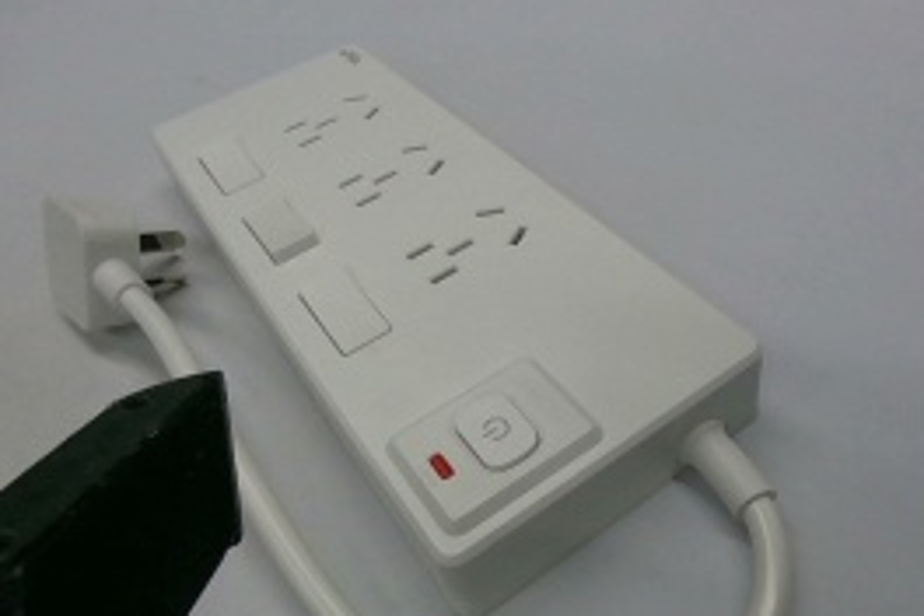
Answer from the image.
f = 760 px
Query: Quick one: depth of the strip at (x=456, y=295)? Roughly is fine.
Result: 19cm
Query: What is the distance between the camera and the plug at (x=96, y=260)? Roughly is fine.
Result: 21cm
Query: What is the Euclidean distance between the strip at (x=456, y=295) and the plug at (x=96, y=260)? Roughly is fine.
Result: 11cm
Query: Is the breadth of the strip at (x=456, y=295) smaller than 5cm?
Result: no
